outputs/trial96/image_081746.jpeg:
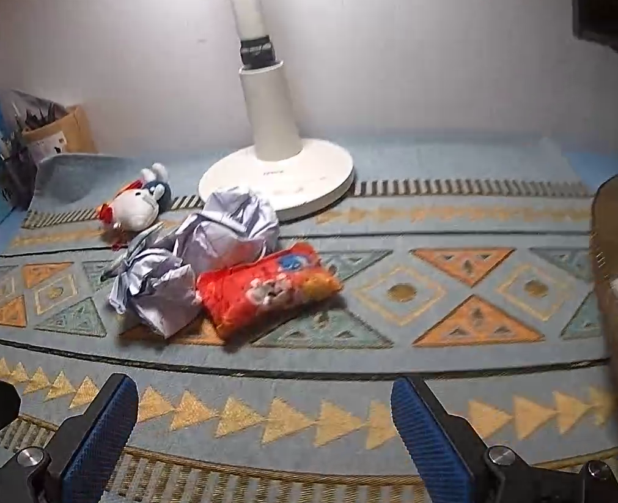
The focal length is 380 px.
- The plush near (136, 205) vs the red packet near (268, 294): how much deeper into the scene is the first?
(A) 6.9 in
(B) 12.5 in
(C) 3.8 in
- C
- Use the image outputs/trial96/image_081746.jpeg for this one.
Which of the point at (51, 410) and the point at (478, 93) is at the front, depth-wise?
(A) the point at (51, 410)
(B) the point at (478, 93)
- A
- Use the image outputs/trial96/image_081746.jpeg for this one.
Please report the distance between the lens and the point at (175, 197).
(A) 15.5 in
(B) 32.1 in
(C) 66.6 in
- A
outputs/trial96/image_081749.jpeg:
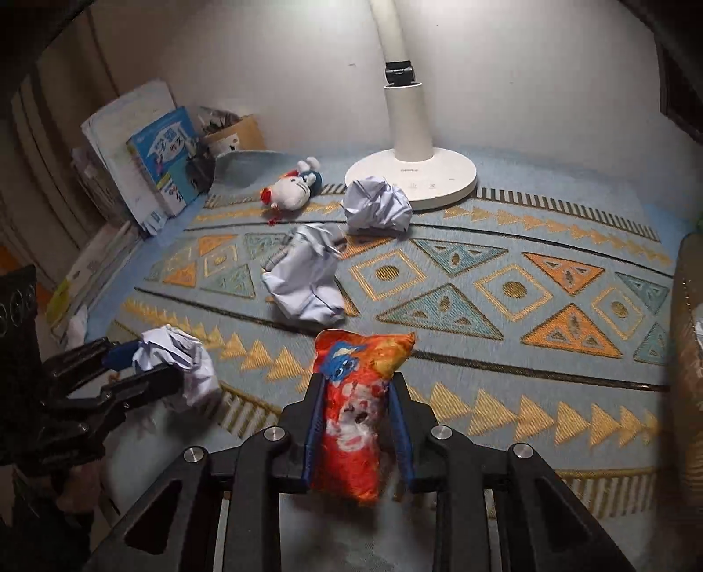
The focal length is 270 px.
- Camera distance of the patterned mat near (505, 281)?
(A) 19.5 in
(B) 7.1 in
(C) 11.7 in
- B
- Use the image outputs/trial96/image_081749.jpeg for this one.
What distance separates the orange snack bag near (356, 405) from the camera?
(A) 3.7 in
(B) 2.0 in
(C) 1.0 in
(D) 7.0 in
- A
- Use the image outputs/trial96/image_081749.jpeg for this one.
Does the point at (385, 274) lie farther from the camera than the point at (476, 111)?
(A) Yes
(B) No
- B
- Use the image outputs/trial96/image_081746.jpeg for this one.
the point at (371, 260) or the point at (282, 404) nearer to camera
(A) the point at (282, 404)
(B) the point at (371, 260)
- A
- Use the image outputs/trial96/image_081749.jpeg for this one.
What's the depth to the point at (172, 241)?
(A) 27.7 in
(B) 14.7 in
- B
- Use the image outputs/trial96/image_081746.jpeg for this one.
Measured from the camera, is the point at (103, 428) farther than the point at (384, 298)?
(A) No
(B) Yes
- A
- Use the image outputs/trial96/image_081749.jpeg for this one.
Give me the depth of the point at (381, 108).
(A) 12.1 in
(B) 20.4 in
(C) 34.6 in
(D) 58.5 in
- A
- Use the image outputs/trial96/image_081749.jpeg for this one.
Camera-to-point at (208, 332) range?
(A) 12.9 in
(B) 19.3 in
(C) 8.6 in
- C
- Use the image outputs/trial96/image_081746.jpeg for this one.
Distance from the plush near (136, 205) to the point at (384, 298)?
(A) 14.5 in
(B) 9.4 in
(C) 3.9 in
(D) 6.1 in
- B
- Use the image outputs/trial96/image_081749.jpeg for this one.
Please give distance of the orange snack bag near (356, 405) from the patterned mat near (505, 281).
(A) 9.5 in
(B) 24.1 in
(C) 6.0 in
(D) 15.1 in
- C
